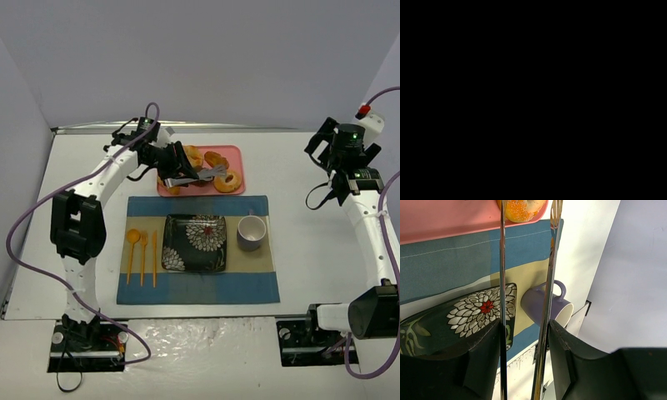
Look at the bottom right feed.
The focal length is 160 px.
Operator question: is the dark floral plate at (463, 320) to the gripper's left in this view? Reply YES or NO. YES
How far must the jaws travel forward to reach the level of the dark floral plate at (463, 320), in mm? 69 mm or so.
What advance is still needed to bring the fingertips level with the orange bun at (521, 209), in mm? Roughly 161 mm ahead of the tips.
